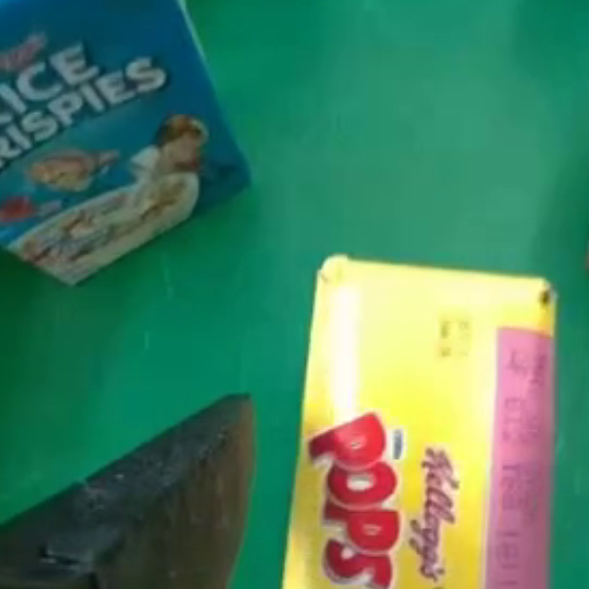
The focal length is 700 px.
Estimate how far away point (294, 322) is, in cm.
23.4
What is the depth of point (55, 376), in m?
0.228
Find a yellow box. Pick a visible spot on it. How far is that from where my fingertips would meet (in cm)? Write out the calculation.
Where the fingertips would meet: at (435, 425), depth ~ 11.0 cm
Yellow box: at (419, 529), depth ~ 10.0 cm
Forward = object depth - fingertip depth = 10.0 - 11.0 = -1.0 cm
Right of the fingertips ~ -0.3 cm
Down from the fingertips ~ 1.3 cm
Straight-line distance = sqrt(forward**2 + right**2 + down**2) = sqrt((-1.0)**2 + (-0.3)**2 + 1.3**2) = 1.7 cm
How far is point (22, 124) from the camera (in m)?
0.156
